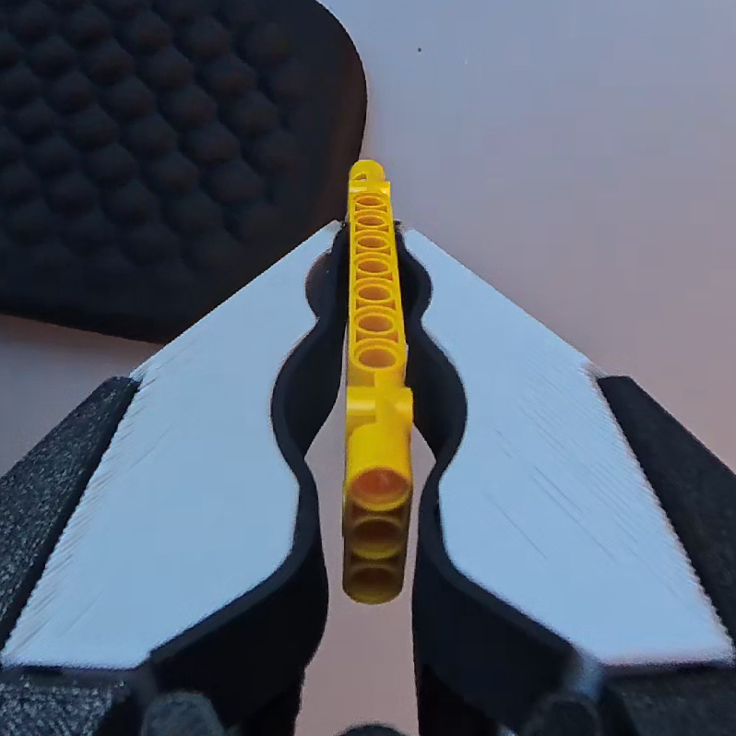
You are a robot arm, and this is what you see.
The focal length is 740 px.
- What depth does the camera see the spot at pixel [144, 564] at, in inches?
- Close to 2.9 inches.
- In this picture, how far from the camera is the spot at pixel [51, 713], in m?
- It's 0.063 meters away.
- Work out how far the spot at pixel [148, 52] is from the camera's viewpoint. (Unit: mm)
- 239 millimeters or so.
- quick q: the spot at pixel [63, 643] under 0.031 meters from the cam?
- No.
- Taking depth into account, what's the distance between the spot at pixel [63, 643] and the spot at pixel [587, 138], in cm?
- It comes to 20.6 centimeters.
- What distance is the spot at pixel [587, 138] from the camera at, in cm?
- Somewhere near 22.4 centimeters.
